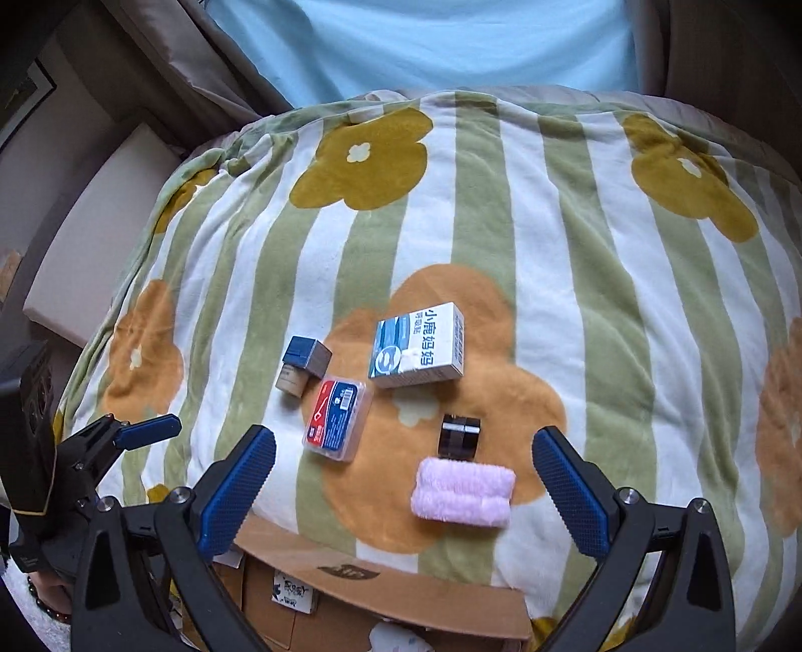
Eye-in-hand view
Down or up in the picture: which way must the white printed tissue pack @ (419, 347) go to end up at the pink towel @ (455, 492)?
down
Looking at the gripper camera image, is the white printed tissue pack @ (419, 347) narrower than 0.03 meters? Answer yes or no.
no
